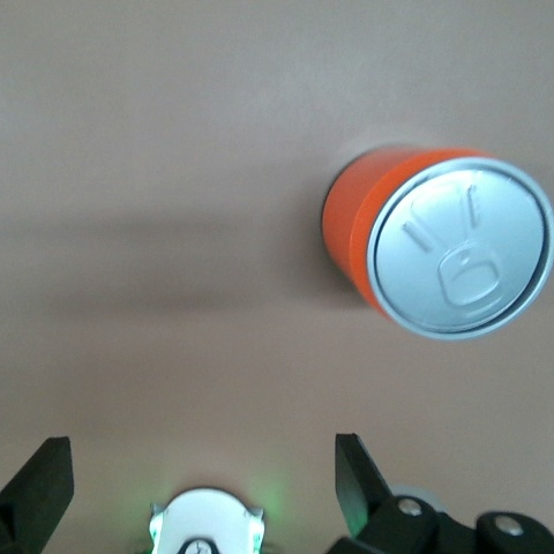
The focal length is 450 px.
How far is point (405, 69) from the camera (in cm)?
53.7
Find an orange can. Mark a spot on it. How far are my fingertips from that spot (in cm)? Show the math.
Where the fingertips would meet: pixel (204, 441), depth: about 16.4 cm
Orange can: pixel (442, 233), depth: about 39.1 cm
Ahead = object depth - fingertip depth = 39.1 - 16.4 = 22.7 cm
Right of the fingertips: about 19.4 cm
Down from the fingertips: about -9.9 cm
Total distance = sqrt(ahead^2 + right^2 + down^2) = sqrt(22.7^2 + 19.4^2 + (-9.9)^2) = 31.5 cm
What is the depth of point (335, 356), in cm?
65.1
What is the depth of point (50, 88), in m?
0.56
